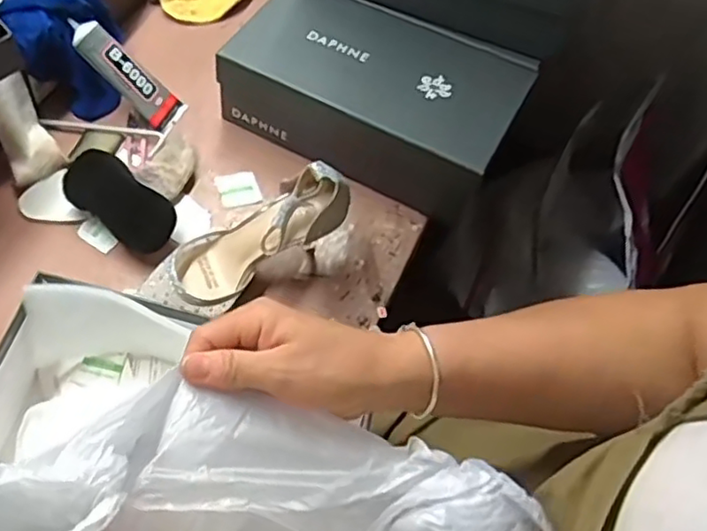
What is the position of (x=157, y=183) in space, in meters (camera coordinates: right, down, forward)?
(-0.208, -0.086, 0.656)

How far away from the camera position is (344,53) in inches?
26.90

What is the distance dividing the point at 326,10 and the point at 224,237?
0.286 meters

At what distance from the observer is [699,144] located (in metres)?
1.219

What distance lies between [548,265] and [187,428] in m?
0.665

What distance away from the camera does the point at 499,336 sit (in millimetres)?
411

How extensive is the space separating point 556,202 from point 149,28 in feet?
1.997

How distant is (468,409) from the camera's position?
0.416 metres

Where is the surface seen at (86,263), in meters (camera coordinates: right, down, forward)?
(-0.271, -0.002, 0.623)

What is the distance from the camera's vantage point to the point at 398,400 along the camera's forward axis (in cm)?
38.6

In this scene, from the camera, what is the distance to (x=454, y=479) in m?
0.369

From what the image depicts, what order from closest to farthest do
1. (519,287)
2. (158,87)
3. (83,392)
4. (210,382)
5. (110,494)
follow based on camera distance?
(110,494), (210,382), (83,392), (158,87), (519,287)

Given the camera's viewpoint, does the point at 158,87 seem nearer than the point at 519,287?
Yes

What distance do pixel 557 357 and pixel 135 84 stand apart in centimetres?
52.4

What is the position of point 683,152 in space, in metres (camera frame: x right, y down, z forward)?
(0.555, -0.196, 1.219)

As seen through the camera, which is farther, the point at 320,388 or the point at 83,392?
the point at 83,392

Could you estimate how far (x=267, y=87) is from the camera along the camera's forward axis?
66.8 centimetres

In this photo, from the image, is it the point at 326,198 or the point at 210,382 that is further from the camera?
the point at 326,198

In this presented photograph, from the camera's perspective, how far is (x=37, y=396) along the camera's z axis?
54.0 cm

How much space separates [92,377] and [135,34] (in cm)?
49.9

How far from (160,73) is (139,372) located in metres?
0.454

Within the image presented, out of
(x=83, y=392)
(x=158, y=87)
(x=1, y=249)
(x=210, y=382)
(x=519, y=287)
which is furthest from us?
(x=519, y=287)

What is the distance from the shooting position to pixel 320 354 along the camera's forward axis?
36.2cm
